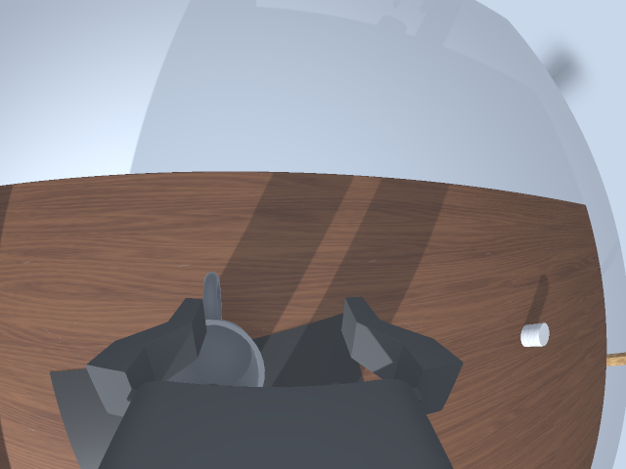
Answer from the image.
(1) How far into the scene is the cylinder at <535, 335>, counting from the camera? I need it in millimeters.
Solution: ~318 mm
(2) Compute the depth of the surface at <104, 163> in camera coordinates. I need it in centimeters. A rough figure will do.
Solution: ~101 cm
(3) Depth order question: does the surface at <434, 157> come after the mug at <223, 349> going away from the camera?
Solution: yes
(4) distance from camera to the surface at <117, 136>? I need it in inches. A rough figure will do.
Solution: ~42 in
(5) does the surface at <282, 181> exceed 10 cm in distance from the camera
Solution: yes
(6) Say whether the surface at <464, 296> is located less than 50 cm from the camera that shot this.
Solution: yes
